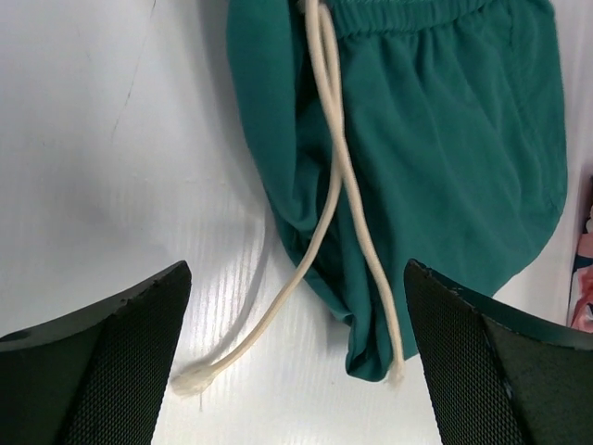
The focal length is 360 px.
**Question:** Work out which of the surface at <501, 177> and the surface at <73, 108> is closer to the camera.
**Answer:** the surface at <73, 108>

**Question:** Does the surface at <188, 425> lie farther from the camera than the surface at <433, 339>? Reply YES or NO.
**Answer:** YES

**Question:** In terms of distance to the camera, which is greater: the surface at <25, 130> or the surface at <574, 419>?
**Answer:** the surface at <25, 130>

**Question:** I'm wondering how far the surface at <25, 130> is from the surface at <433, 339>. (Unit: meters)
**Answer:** 0.166 m

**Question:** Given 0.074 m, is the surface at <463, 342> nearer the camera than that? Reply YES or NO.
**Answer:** NO

